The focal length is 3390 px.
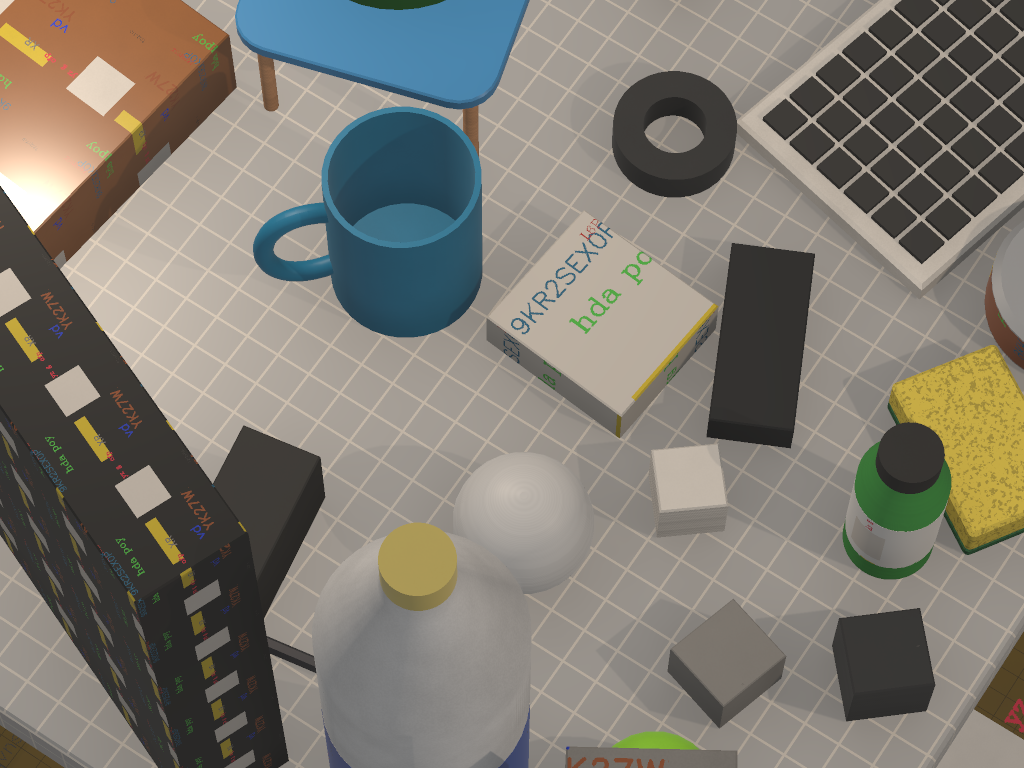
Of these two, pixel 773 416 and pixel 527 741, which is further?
pixel 773 416

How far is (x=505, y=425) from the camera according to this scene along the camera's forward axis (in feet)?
5.405

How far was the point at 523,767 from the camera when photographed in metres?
1.467

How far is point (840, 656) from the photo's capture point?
1.576 meters

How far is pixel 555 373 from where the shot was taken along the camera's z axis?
1.636m

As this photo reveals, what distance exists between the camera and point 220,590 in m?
1.350

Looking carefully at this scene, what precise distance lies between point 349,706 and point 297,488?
0.254 metres

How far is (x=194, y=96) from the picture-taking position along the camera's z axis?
1.688 metres

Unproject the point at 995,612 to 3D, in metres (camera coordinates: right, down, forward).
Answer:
(0.230, 0.109, 1.608)

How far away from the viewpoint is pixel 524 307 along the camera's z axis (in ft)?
5.393

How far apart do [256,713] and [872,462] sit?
30.3 centimetres

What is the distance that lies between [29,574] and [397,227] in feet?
0.836

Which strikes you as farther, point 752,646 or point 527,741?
point 752,646

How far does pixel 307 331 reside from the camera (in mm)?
1668

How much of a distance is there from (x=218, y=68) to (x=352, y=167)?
10.3cm

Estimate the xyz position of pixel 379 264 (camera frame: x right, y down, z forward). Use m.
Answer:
(-0.062, -0.056, 1.597)

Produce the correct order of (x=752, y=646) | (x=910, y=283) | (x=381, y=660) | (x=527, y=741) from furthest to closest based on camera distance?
1. (x=910, y=283)
2. (x=752, y=646)
3. (x=527, y=741)
4. (x=381, y=660)
